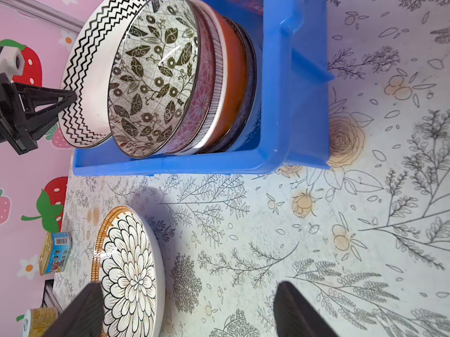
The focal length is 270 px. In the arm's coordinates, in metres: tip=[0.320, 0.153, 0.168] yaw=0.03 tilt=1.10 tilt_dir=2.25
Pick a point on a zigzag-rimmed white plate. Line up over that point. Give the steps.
Zigzag-rimmed white plate: pixel (85, 126)
Going straight down, the gripper lands at: (356, 268)
Error right in the picture ~ -0.288 m
Error up in the picture ~ 0.167 m
Picture right, in the arm's axes = (cos(yaw), sin(yaw)) = (cos(0.03), sin(0.03)) = (1.000, 0.030)
Picture up, in the arm's axes = (-sin(yaw), cos(yaw)) = (-0.030, 1.000)
Move = error right * picture right + error up * picture up = -0.288 * (1.000, 0.030) + 0.167 * (-0.030, 1.000) = (-0.293, 0.158) m
Target = tip + move = (0.320, 0.153) + (-0.293, 0.158) = (0.027, 0.311) m
Length of the move = sqrt((-0.293)**2 + 0.158**2) = 0.333 m
Lined up before the move (within 0.02 m)? 0.333 >= 0.02, so no
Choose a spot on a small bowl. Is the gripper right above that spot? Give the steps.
Small bowl: pixel (127, 249)
Going straight down, the gripper lands at: (356, 268)
Error right in the picture ~ -0.334 m
Error up in the picture ~ 0.008 m
Picture right, in the arm's axes = (cos(yaw), sin(yaw)) = (cos(0.03), sin(0.03)) = (1.000, 0.030)
Picture up, in the arm's axes = (-sin(yaw), cos(yaw)) = (-0.030, 1.000)
Move = error right * picture right + error up * picture up = -0.334 * (1.000, 0.030) + 0.008 * (-0.030, 1.000) = (-0.334, -0.002) m
Target = tip + move = (0.320, 0.153) + (-0.334, -0.002) = (-0.014, 0.151) m
Length of the move = sqrt((-0.334)**2 + (-0.002)**2) = 0.334 m
Lined up (within 0.02 m)? 0.334 >= 0.02, so no
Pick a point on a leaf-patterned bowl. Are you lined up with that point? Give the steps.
Leaf-patterned bowl: pixel (162, 77)
Going straight down, the gripper lands at: (356, 268)
Error right in the picture ~ -0.113 m
Error up in the picture ~ 0.162 m
Picture right, in the arm's axes = (cos(yaw), sin(yaw)) = (cos(0.03), sin(0.03)) = (1.000, 0.030)
Picture up, in the arm's axes = (-sin(yaw), cos(yaw)) = (-0.030, 1.000)
Move = error right * picture right + error up * picture up = -0.113 * (1.000, 0.030) + 0.162 * (-0.030, 1.000) = (-0.118, 0.159) m
Target = tip + move = (0.320, 0.153) + (-0.118, 0.159) = (0.202, 0.312) m
Length of the move = sqrt((-0.118)**2 + 0.159**2) = 0.198 m
Lined up (within 0.02 m)? 0.198 >= 0.02, so no
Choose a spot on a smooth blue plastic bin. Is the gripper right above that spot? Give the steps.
Smooth blue plastic bin: pixel (287, 32)
Going straight down, the gripper lands at: (356, 268)
Error right in the picture ~ 0.021 m (as if seen from straight overhead; perspective puts the point's pixel left of the landing spot)
Error up in the picture ~ 0.124 m
Picture right, in the arm's axes = (cos(yaw), sin(yaw)) = (cos(0.03), sin(0.03)) = (1.000, 0.030)
Picture up, in the arm's axes = (-sin(yaw), cos(yaw)) = (-0.030, 1.000)
Move = error right * picture right + error up * picture up = 0.021 * (1.000, 0.030) + 0.124 * (-0.030, 1.000) = (0.017, 0.125) m
Target = tip + move = (0.320, 0.153) + (0.017, 0.125) = (0.337, 0.278) m
Length of the move = sqrt(0.017**2 + 0.125**2) = 0.126 m
Lined up (within 0.02 m)? 0.126 >= 0.02, so no
